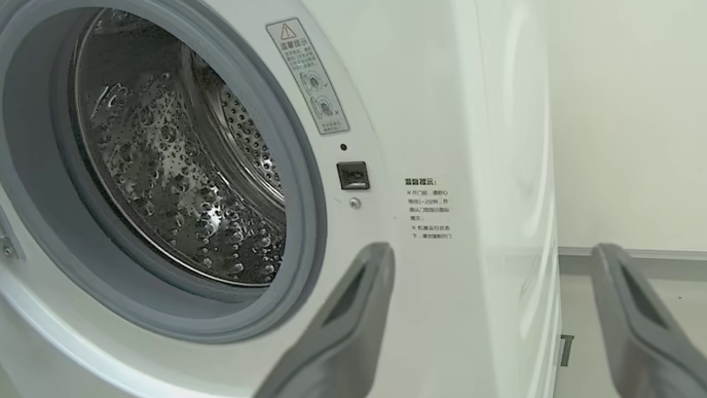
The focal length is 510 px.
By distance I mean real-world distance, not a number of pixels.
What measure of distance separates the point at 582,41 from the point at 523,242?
0.53 metres

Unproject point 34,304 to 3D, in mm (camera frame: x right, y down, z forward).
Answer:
(-336, 115, 610)

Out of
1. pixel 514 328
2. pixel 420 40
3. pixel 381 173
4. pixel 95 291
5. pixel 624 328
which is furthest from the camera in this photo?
pixel 95 291

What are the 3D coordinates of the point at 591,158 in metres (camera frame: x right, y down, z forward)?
(0.439, -0.082, 0.897)

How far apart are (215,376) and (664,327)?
0.53m

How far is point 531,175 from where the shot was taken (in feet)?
1.77

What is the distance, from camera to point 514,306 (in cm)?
43.7

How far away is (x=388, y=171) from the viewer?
35.2 centimetres

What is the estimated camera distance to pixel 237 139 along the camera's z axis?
91.7 cm

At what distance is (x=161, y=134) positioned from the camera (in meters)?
0.84

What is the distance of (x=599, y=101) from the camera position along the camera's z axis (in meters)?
0.86

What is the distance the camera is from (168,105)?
84.9 cm

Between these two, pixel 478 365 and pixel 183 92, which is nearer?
pixel 478 365

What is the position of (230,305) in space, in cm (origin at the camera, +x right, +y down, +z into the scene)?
(-12.1, 10.6, 53.1)

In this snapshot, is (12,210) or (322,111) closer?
(322,111)

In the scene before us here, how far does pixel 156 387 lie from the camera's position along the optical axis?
0.58 meters

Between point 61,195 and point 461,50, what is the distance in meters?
0.46

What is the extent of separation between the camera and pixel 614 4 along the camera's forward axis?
79.7cm

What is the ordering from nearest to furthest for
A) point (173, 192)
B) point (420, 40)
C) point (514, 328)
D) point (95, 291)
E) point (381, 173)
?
1. point (420, 40)
2. point (381, 173)
3. point (514, 328)
4. point (95, 291)
5. point (173, 192)

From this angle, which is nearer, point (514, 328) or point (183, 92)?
point (514, 328)

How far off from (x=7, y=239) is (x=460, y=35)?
0.51 m

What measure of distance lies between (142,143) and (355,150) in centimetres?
52.3

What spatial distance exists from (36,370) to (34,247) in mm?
164
